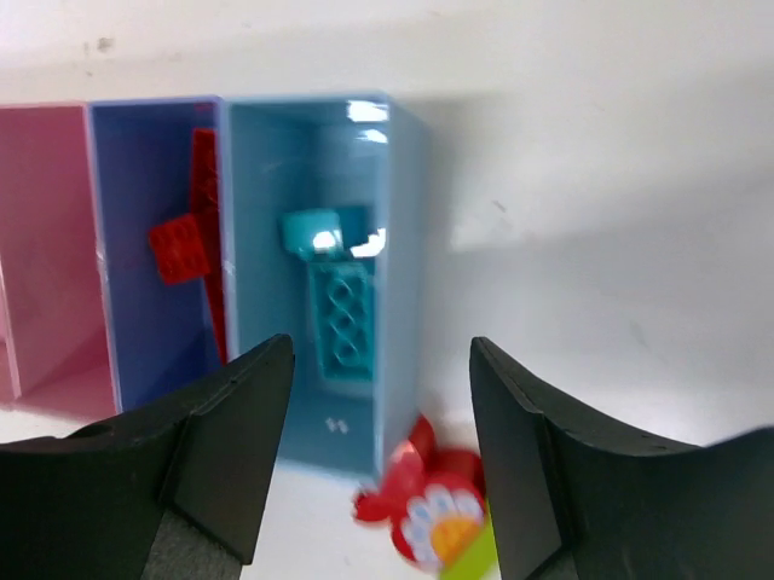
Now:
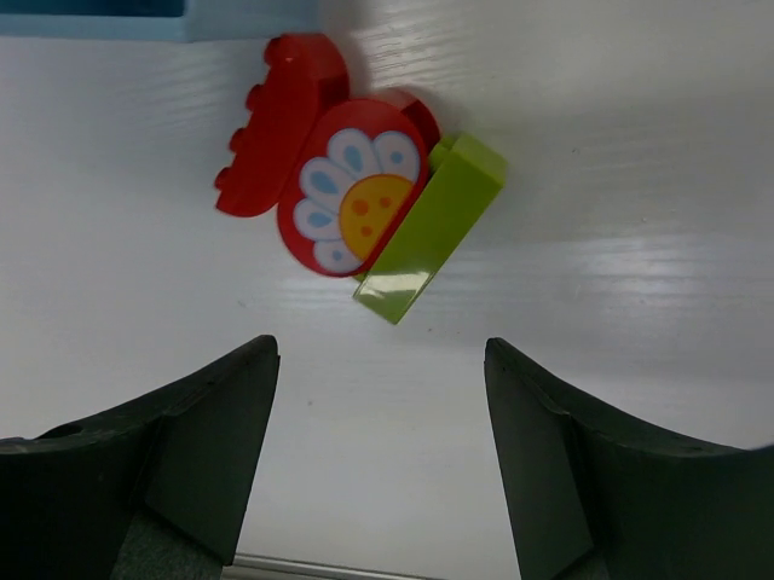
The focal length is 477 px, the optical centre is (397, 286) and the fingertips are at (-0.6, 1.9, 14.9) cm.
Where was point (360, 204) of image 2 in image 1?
[444, 530]
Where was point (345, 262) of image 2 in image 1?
[433, 562]
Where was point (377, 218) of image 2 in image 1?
[455, 539]
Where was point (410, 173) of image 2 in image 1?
[474, 515]
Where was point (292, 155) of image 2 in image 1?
[404, 495]
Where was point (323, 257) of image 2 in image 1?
[419, 557]
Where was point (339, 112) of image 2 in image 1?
[433, 475]
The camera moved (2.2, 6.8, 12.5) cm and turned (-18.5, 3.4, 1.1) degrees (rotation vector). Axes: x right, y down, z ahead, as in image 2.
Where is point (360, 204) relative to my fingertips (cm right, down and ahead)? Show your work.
Same point in image 1: (444, 530)
Lens distortion: small
With the camera's turn undone = (444, 530) rotated by (18.5, -3.4, -1.1) degrees = (415, 357)
Disparity in y = 357 − 204 = 153 px
Pixels from centre = 357 − 286 = 71 px
Depth = (focal length × move down − pixels from centre × move ahead) ÷ disparity = (477 × 6.8 − 71 × 12.5) ÷ 153 = (3243.6 − 887.5) ÷ 153 = 2356.1 ÷ 153 = 15.4 cm
Right of the camera = (x − centre x) × depth ÷ focal length = (360 − 397) × 15.4 ÷ 477 = -1.2 cm
Down from the camera = (y − centre y) × depth ÷ focal length = (204 − 286) × 15.4 ÷ 477 = -2.6 cm
Offset = (right, down, depth) − fingertips = (-1.2, -2.6, 15.4) − (-0.6, 1.9, 14.9) = (-0.6, -4.5, 0.5) cm
Between the fingers? no
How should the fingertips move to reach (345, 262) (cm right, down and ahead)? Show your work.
Same point in image 1: (433, 562)
Lens distortion: small
With the camera's turn undone = (433, 562) rotated by (18.5, -3.4, -1.1) degrees = (405, 383)
Disparity in y = 383 − 262 = 121 px
Pixels from centre = 383 − 286 = 97 px
Depth = (focal length × move down − pixels from centre × move ahead) ÷ disparity = (477 × 6.8 − 97 × 12.5) ÷ 121 = (3243.6 − 1212.5) ÷ 121 = 2031.1 ÷ 121 = 16.8 cm
Right of the camera = (x − centre x) × depth ÷ focal length = (345 − 397) × 16.8 ÷ 477 = -1.8 cm
Down from the camera = (y − centre y) × depth ÷ focal length = (262 − 286) × 16.8 ÷ 477 = -0.8 cm
Offset = (right, down, depth) − fingertips = (-1.8, -0.8, 16.8) − (-0.6, 1.9, 14.9) = (-1.2, -2.7, 1.9) cm
Between the fingers? no
